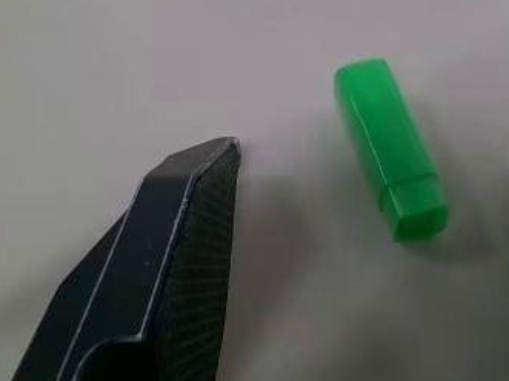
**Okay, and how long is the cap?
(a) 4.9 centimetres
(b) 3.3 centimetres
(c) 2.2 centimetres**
b

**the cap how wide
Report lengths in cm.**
1.0 centimetres

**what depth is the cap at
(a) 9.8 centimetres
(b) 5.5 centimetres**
a

